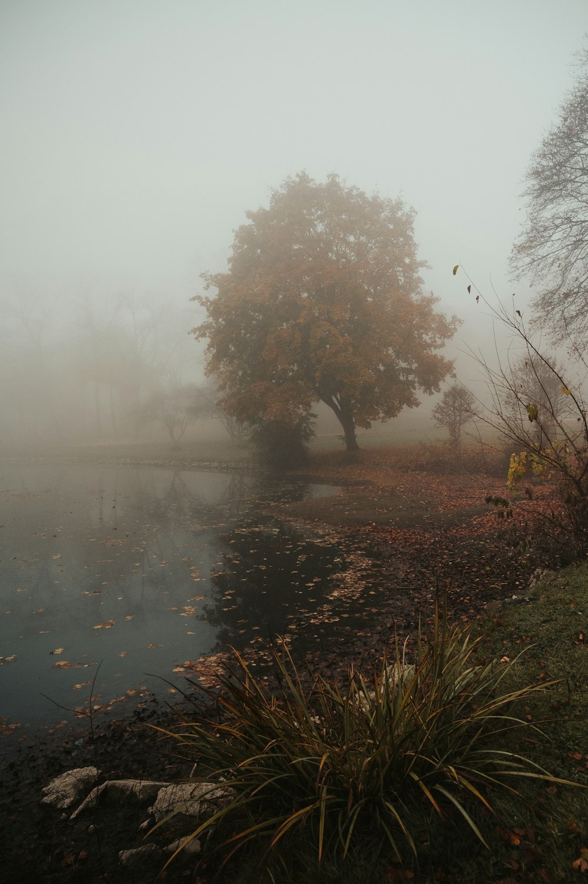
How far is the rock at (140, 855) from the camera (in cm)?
308.4
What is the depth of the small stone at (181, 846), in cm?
307.6
